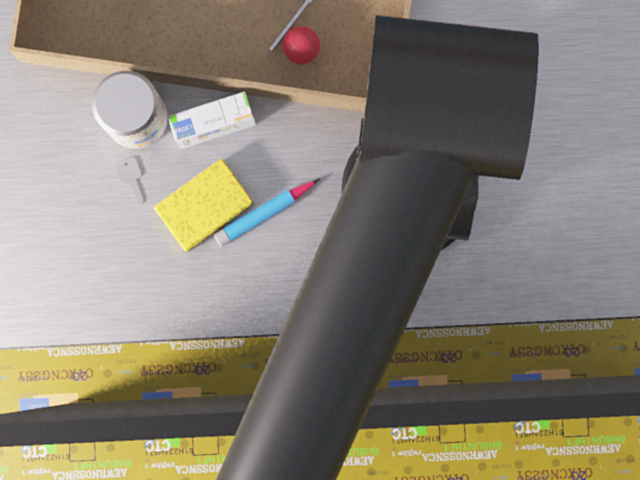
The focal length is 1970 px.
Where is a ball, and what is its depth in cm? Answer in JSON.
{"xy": [301, 45], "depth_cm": 204.4}
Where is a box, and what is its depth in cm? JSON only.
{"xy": [211, 120], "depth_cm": 201.1}
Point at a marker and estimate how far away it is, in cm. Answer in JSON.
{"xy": [261, 213], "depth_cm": 206.0}
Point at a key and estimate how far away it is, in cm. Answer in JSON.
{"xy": [130, 175], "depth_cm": 207.5}
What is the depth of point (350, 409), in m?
1.453
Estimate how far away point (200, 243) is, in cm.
207.4
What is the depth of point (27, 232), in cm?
207.5
